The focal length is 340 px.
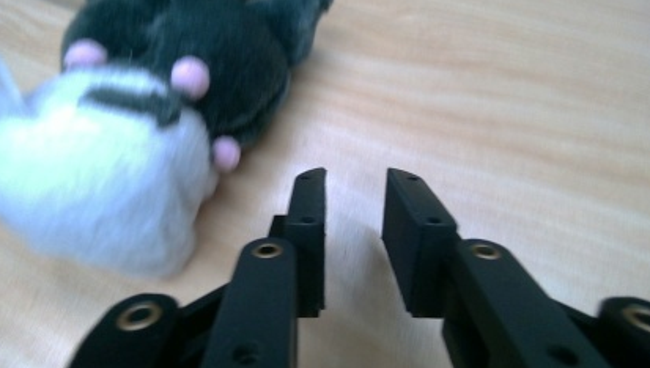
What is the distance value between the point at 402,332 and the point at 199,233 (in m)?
0.074

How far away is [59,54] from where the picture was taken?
161 millimetres

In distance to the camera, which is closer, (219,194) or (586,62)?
(219,194)

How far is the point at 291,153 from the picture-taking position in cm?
13.4

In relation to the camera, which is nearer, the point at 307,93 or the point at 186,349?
the point at 186,349

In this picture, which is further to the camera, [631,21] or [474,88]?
[631,21]

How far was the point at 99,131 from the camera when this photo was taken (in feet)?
0.251

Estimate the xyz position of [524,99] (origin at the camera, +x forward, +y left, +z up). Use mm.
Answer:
(148, -87, 37)

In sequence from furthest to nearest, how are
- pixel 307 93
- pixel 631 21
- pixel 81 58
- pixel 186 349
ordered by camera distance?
1. pixel 631 21
2. pixel 307 93
3. pixel 81 58
4. pixel 186 349

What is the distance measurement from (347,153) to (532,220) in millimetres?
71

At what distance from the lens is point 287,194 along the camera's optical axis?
0.410 feet

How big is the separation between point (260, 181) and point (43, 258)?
2.98 inches

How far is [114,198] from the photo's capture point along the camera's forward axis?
0.076 metres

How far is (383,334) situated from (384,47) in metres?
0.126

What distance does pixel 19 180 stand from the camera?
0.236 feet

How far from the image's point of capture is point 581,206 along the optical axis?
123 mm

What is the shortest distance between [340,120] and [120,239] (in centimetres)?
9.1

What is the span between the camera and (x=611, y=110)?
0.145m

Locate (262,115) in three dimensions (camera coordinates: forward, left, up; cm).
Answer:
(12.4, 2.3, 2.5)

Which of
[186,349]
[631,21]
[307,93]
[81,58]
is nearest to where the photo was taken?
[186,349]

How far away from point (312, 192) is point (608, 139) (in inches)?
5.17

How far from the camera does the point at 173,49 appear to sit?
97mm

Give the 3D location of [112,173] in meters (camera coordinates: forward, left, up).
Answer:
(0.075, 0.046, 0.002)
